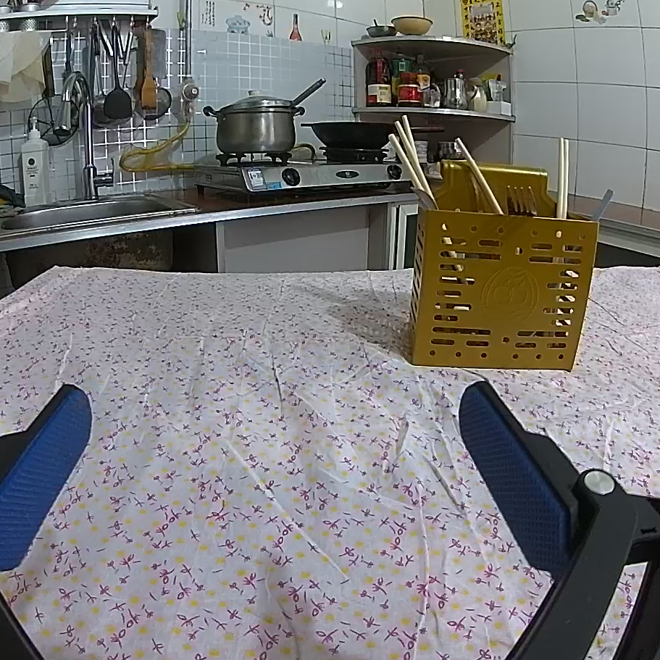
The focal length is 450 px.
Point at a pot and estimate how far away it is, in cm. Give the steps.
Pixel: (258, 123)
Edges: (264, 95), (276, 153)
Size in pixels = sqrt((276 - 264)**2 + (153 - 95)**2) = 59 px
True size ~ 18.1 cm
Depth = focal length * true size / size in pixels = 450 * 18.1 / 59 = 138.1 cm
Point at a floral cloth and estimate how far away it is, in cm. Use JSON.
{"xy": [274, 538], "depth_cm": 18.8}
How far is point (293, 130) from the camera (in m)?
1.364
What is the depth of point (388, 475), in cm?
22.9
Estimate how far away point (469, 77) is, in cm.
185.4
